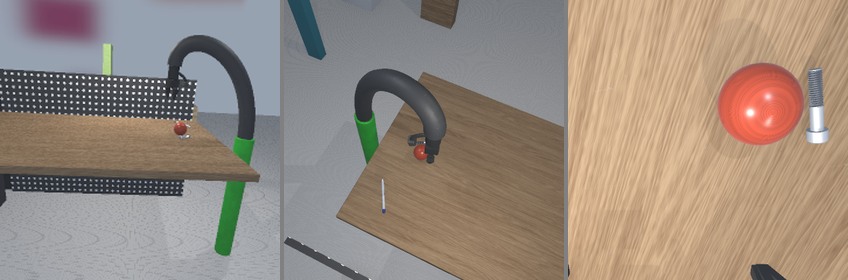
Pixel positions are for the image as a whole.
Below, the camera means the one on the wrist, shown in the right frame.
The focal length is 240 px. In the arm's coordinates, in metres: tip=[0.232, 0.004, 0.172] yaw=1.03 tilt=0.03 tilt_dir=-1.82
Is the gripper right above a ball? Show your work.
Ball: pixel (760, 104)
Spot straight below the gripper: (672, 133)
Gap right in the picture ≈ 0.062 m
Gap up in the picture ≈ 0.040 m
Picture right, in the arm's axes = (cos(yaw), sin(yaw)) = (cos(1.03), sin(1.03)) = (0.515, 0.857)
Picture up, in the arm's axes = (-sin(yaw), cos(yaw)) = (-0.857, 0.515)
Move = gap right * picture right + gap up * picture up = 0.062 * (0.515, 0.857) + 0.040 * (-0.857, 0.515) = (-0.002, 0.074) m
New position = tip + move = (0.232, 0.004) + (-0.002, 0.074) = (0.230, 0.078) m
Length of the move = sqrt((-0.002)^2 + 0.074^2) = 0.074 m
Lined up (within 0.02 m)? 0.074 >= 0.02, so no
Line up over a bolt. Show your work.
Bolt: pixel (816, 108)
Spot straight below the gripper: (672, 133)
Gap right in the picture ≈ 0.130 m
Gap up in the picture ≈ 0.028 m
Picture right, in the arm's axes = (cos(yaw), sin(yaw)) = (cos(1.03), sin(1.03)) = (0.515, 0.857)
Picture up, in the arm's axes = (-sin(yaw), cos(yaw)) = (-0.857, 0.515)
Move = gap right * picture right + gap up * picture up = 0.130 * (0.515, 0.857) + 0.028 * (-0.857, 0.515) = (0.043, 0.126) m
New position = tip + move = (0.232, 0.004) + (0.043, 0.126) = (0.275, 0.130) m
Length of the move = sqrt(0.043^2 + 0.126^2) = 0.133 m
Lined up before moving (within 0.02 m)? 0.133 >= 0.02, so no
